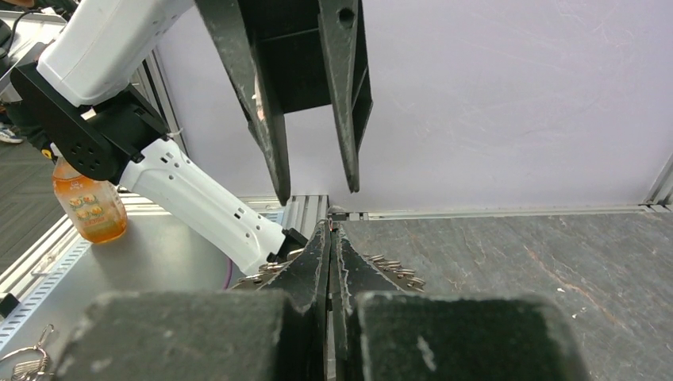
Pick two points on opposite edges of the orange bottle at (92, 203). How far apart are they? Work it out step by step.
Actual size ≈ 17.4 cm
Edge pixels: (64, 158), (114, 238)
Size in the image = √((114 - 64)² + (238 - 158)²) = 94 px
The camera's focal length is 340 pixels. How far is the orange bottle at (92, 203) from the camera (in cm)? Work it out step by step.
Distance = focal length · actual size / size in the image = 340 · 17.4 / 94 = 62.9 cm
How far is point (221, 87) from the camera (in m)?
0.636
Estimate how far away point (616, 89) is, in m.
0.613
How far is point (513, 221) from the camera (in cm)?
67.4
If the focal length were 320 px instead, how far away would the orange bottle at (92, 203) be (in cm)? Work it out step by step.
Distance = focal length · actual size / size in the image = 320 · 17.4 / 94 = 59.2 cm
